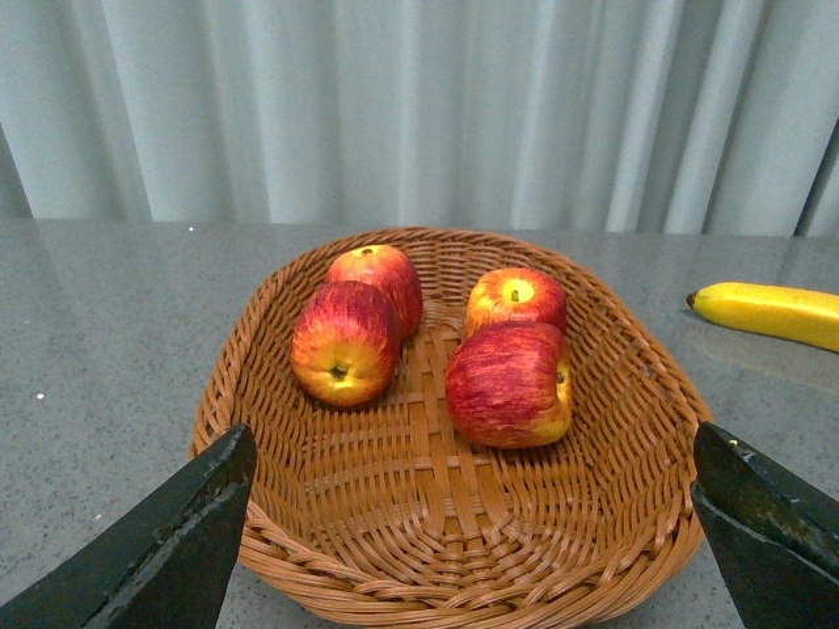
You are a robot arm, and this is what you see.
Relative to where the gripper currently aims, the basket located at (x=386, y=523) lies twenty-four millimetres to the left and one hundred thirty-seven millimetres down.
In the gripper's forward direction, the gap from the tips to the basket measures eighty-nine millimetres.
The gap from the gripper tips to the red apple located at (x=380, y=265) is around two hundred sixty-two millimetres.
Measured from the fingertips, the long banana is four hundred twenty-seven millimetres away.
